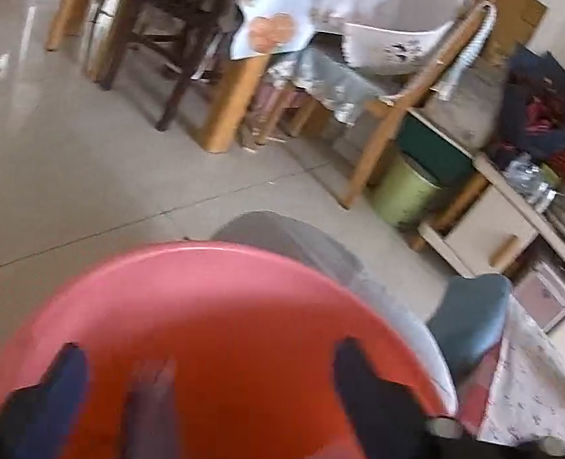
Please tell me the depth of point (212, 177) as seen from the camera. No need to be exact. Answer in a sentence.
Its depth is about 49 inches.
Estimate the true distance between point (232, 355) and point (232, 2). No need to be exact. Tell me briefly.
Around 42 inches.
Report the depth value at point (271, 122). No need to be exact. Tell me briefly.
Close to 61 inches.
In this image, which is closer: point (452, 63) or point (282, 92)? Tell me briefly.
Point (452, 63), it seems.
Which lies at the greater depth: point (232, 355) or point (232, 2)? Answer in a sentence.
Point (232, 2) sits farther back.
depth from camera for point (271, 401)
No need to be exact. Tell me briefly.
9 inches, roughly.
How far off is point (282, 92) from point (452, 63)? No need to be exact. Tell me briefly.
Around 25 inches.
If you stretched a string from point (271, 122) straight to point (212, 177), how long would it be? No need to be exact. Answer in a sentence.
I get 17 inches.
